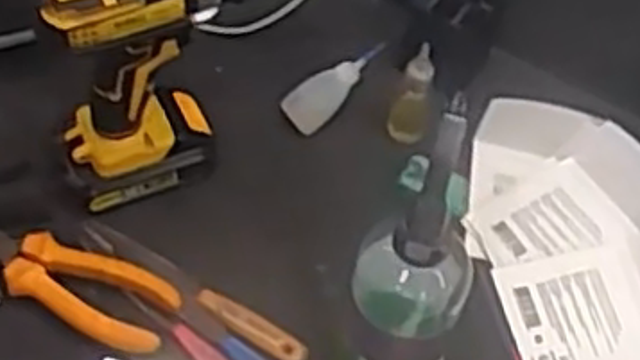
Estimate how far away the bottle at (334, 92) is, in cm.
84.9
